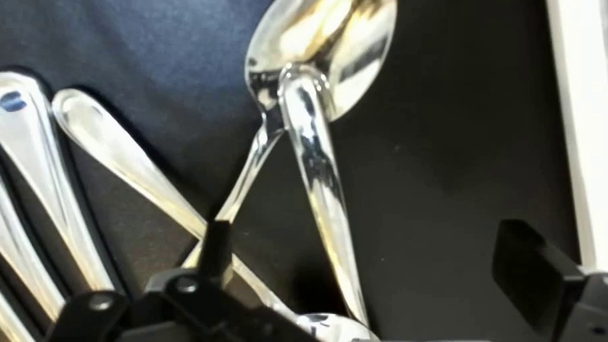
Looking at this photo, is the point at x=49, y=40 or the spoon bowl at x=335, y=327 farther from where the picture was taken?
Probably the spoon bowl at x=335, y=327.
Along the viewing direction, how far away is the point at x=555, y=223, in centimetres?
Looks like 19 centimetres.
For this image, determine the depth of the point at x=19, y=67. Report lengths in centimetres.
Roughly 16 centimetres.
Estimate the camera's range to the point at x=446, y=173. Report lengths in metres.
It's roughly 0.18 metres from the lens.
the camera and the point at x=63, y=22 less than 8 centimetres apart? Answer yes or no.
no
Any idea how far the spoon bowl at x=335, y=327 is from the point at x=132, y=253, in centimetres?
Just about 9 centimetres.
